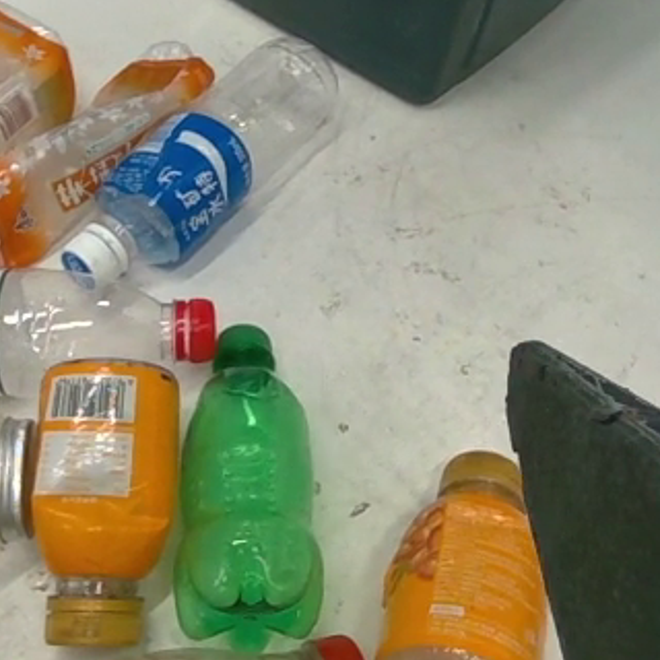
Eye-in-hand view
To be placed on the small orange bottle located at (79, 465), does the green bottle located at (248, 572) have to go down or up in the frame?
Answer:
up
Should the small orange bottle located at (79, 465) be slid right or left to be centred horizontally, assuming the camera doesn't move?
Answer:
right
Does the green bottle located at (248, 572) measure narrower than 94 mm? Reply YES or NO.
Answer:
YES
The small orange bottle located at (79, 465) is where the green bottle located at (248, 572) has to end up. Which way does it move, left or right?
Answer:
left
